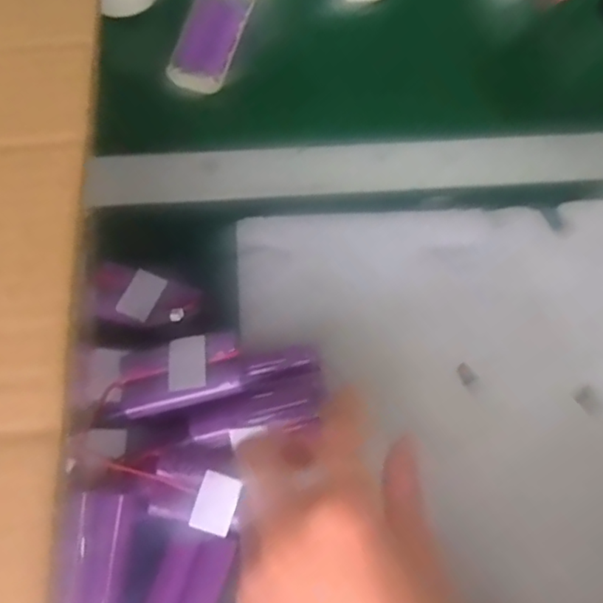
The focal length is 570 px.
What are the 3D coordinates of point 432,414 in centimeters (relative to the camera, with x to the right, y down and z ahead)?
(7.8, 6.7, 33.6)

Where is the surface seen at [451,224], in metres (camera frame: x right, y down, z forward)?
(0.101, -0.052, 0.382)

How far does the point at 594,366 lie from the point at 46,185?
0.326 meters

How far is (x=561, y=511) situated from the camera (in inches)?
12.40

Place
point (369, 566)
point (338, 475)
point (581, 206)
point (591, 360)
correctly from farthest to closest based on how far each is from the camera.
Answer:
point (581, 206) > point (591, 360) > point (338, 475) > point (369, 566)

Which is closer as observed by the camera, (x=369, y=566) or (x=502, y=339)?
(x=369, y=566)

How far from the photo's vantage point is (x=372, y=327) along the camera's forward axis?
349 millimetres

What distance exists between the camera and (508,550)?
304 millimetres

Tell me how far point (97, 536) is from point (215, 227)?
0.196 metres

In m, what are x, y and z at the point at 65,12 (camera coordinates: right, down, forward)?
(-0.093, -0.114, 0.226)

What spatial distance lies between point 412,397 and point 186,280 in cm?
15.6

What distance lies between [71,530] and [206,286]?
0.500ft

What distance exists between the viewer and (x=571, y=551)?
0.304m

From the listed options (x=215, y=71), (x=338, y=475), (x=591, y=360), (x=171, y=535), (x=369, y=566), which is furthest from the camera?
(x=215, y=71)

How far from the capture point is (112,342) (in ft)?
1.078

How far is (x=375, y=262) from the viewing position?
36.7 cm

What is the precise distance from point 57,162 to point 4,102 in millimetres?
36

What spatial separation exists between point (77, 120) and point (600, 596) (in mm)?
334

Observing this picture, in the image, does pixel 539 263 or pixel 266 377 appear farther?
pixel 539 263

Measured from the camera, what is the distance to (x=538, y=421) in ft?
1.122

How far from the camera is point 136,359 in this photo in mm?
323

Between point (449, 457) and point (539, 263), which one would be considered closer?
point (449, 457)

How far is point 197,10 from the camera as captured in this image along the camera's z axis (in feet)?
1.450
